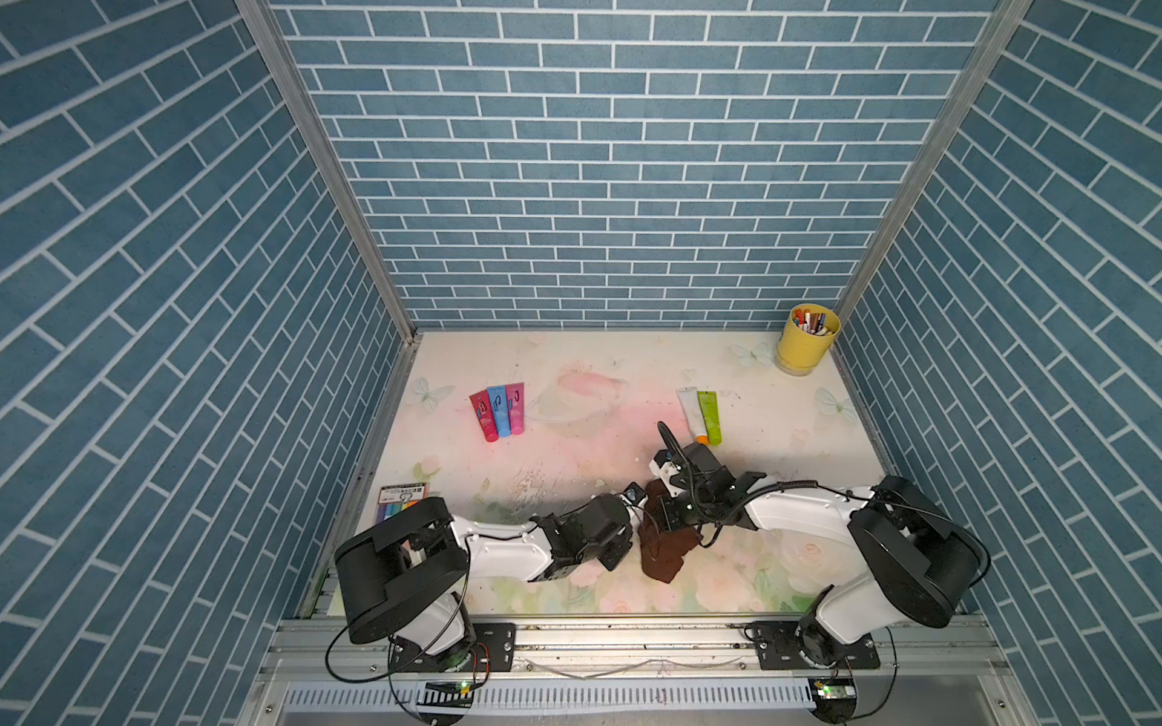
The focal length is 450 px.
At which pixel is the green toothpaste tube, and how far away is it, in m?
(709, 400), 1.078 m
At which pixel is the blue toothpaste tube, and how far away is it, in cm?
(497, 394), 108.0 cm
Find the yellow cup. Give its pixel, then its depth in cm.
(810, 328), 109.5 cm
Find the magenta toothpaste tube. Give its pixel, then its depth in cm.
(515, 392), 108.1 cm
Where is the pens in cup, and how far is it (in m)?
(814, 322), 1.094 m
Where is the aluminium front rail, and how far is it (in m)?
(604, 651), 0.769 m
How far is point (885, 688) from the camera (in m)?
0.728
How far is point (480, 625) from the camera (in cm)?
76.9
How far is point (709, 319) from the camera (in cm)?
125.1
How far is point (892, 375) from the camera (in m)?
1.033
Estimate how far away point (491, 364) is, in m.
1.167
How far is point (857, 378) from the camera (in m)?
1.175
